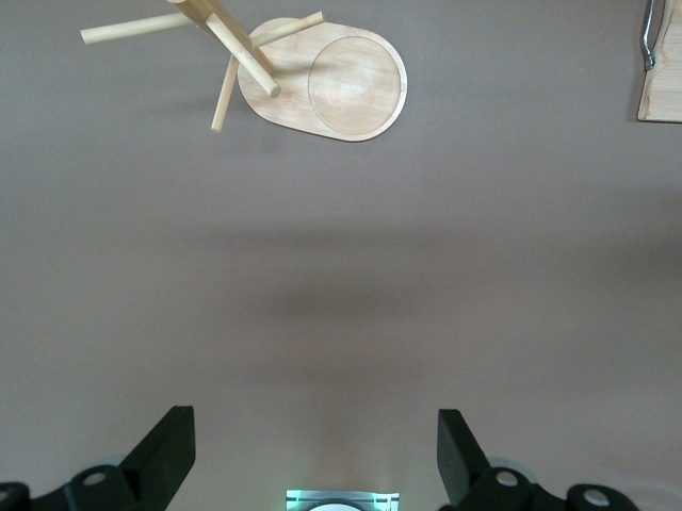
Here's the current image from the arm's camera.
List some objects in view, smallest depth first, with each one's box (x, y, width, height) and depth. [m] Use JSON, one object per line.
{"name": "wooden mug rack", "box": [81, 0, 326, 142], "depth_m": 0.529}
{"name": "wooden tray", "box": [238, 22, 169, 120], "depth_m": 0.531}

